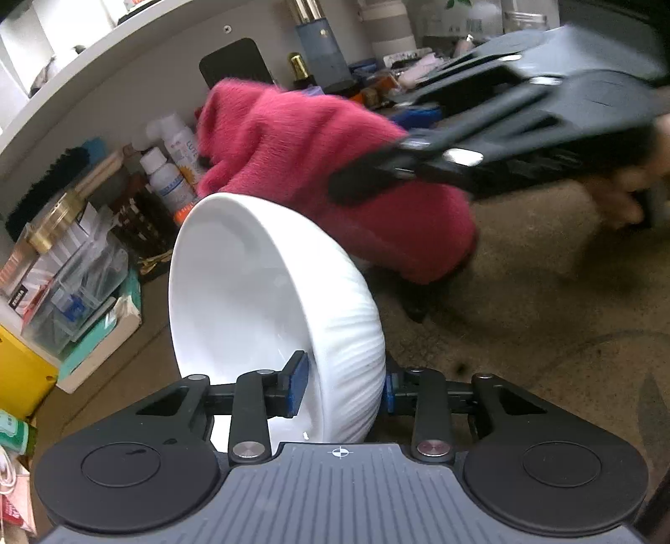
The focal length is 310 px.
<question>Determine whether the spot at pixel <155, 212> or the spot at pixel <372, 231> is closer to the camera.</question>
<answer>The spot at pixel <372, 231>.</answer>
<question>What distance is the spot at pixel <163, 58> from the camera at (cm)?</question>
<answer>Approximately 28.5 cm.</answer>
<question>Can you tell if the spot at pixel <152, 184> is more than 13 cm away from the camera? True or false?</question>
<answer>True.</answer>
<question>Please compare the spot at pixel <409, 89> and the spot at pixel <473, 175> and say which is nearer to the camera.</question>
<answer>The spot at pixel <473, 175>.</answer>
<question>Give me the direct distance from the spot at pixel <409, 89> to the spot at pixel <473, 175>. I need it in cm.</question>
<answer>Approximately 33.9 cm.</answer>
